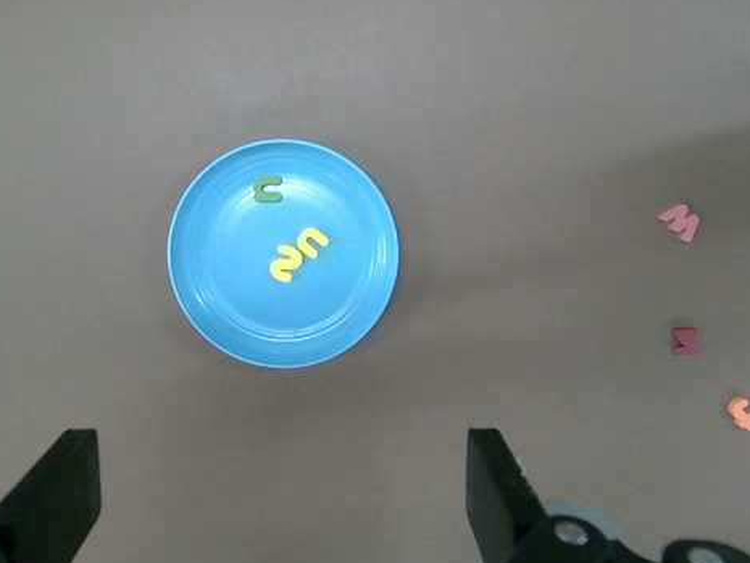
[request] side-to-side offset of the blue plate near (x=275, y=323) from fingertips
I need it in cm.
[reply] left: 3.4
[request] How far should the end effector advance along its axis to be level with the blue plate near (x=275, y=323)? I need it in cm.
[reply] 38.4
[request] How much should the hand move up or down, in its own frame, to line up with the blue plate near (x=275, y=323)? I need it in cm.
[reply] down: 7.6
